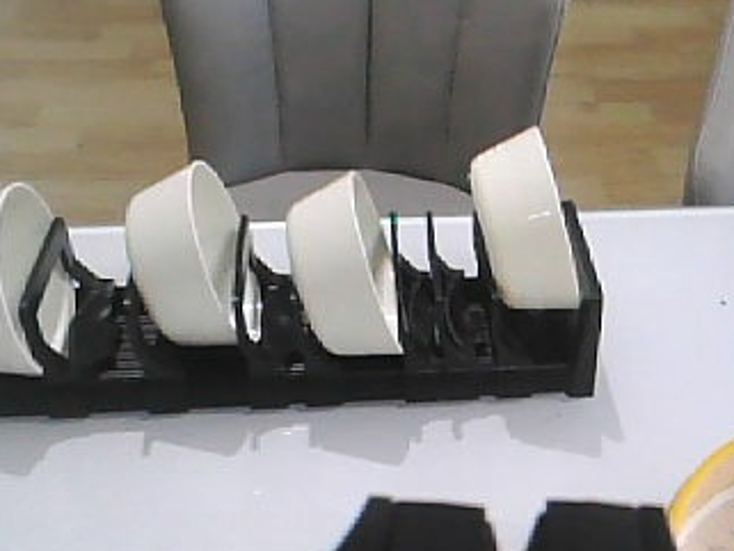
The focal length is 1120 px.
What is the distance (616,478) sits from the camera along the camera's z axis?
0.641 meters

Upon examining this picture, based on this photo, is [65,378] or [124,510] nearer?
[124,510]

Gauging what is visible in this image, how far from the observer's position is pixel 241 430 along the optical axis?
69.0 cm

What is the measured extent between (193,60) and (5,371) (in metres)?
0.830

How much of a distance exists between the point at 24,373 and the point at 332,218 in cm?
20.5

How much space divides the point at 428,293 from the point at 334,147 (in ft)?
2.782

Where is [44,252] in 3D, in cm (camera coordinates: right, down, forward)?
(-19.6, -1.3, 72.6)

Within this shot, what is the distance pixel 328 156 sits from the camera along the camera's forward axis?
1.585m

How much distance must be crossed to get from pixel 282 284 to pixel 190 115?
785mm

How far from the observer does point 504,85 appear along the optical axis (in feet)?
4.634

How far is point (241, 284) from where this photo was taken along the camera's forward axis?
71.7 centimetres

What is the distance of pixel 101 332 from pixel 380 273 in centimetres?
18.3

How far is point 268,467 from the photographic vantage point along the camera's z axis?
0.663m

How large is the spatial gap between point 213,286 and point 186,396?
0.076 m

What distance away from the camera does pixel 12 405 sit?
0.703 meters

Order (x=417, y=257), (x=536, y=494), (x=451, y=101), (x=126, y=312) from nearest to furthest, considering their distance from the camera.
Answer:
(x=536, y=494) → (x=126, y=312) → (x=417, y=257) → (x=451, y=101)

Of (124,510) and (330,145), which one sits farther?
(330,145)

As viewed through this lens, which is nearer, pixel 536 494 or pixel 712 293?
pixel 536 494

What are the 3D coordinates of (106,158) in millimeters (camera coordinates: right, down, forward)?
(-589, -264, 2695)

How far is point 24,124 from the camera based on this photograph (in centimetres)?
284.2

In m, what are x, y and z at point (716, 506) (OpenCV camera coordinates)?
(0.154, 0.102, 0.478)

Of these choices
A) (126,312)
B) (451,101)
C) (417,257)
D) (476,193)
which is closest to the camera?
(476,193)

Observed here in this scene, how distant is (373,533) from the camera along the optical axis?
0.104 metres
